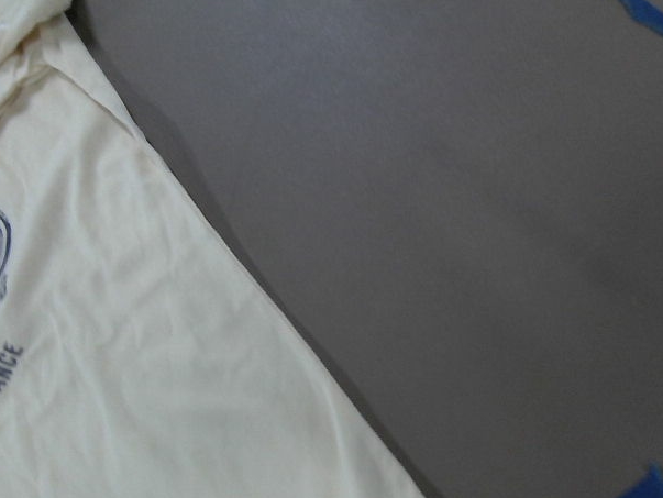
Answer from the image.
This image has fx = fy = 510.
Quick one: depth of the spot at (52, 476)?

about 257mm

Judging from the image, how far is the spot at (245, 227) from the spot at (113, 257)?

about 76mm

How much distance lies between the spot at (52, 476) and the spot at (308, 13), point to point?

about 269mm

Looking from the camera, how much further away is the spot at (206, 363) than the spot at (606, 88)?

about 33mm

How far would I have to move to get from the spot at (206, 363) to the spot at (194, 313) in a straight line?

about 25mm

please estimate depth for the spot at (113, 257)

about 269mm

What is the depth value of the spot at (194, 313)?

about 251mm

